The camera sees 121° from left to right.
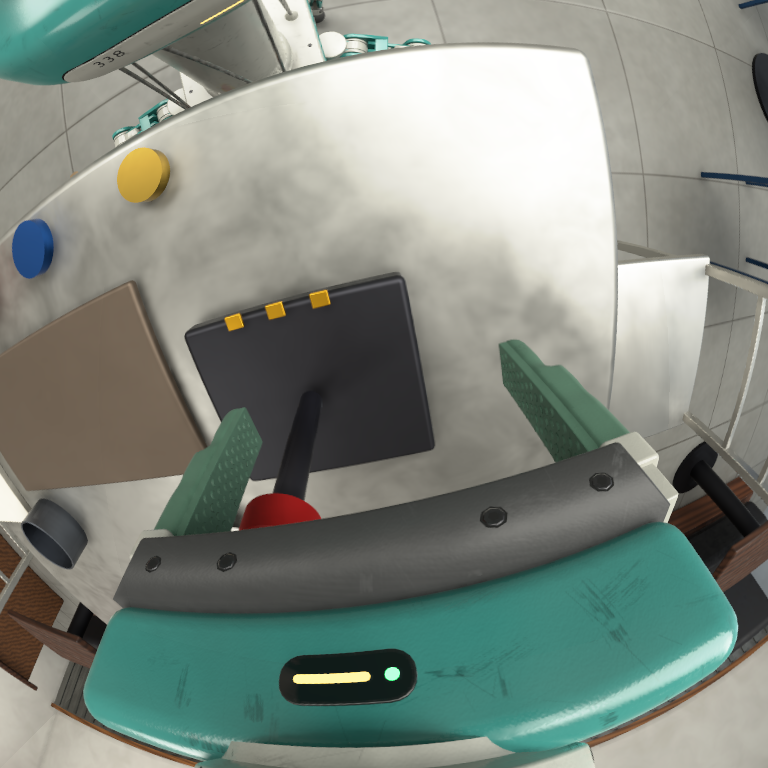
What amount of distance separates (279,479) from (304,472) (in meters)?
0.014

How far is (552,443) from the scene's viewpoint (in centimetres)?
10.4

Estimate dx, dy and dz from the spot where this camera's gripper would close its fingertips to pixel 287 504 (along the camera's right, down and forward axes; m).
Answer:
(-0.035, 0.044, -0.013)

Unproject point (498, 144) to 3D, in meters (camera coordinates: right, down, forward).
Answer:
(0.076, -0.160, 0.198)

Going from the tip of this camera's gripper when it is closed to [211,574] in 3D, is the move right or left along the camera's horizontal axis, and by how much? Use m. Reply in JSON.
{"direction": "left", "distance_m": 0.028}

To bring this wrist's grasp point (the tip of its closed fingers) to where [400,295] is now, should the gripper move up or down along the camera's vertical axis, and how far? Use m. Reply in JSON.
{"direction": "up", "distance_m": 0.060}

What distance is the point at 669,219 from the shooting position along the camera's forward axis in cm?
89.1

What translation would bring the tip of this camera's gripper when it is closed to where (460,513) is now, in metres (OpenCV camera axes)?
(0.018, 0.017, -0.093)

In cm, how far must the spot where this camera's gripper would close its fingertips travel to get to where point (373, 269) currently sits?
11.7

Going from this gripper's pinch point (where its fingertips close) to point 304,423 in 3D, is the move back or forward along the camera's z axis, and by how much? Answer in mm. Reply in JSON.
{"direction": "forward", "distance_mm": 57}

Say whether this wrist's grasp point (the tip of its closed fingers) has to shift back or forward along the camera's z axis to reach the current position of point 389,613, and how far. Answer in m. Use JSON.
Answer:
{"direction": "back", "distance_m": 0.108}

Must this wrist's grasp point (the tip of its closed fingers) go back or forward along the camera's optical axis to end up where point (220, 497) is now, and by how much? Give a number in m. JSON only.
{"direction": "back", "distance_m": 0.039}

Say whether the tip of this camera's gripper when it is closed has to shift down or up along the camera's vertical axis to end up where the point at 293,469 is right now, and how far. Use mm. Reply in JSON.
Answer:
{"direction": "down", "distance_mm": 37}

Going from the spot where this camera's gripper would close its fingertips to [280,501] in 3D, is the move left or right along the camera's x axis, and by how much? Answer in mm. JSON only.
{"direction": "left", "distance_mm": 38}

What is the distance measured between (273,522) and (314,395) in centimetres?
12.2

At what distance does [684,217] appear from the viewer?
34.76 inches

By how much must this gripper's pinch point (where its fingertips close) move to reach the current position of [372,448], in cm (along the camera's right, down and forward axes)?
(-0.4, 4.5, 12.4)

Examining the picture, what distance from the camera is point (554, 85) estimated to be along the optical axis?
0.175 meters

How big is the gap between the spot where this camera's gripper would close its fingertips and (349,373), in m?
0.097
